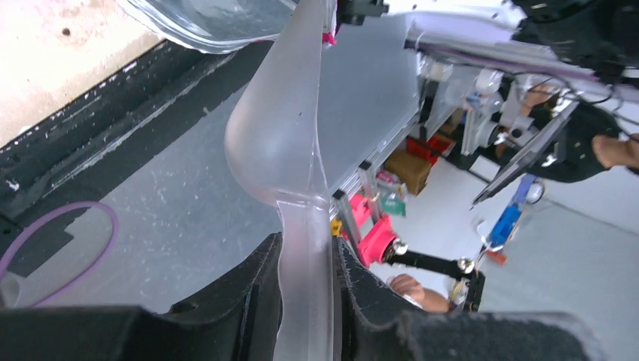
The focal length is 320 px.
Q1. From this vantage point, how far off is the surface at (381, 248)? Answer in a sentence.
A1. Looking through the camera, the surface at (381, 248) is about 102.7 centimetres away.

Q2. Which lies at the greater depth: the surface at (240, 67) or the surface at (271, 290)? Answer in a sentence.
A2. Given the surface at (240, 67) and the surface at (271, 290), the farther one from the lens is the surface at (240, 67).

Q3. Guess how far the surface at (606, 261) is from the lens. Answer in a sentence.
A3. The surface at (606, 261) has a depth from the camera of 255.4 centimetres.

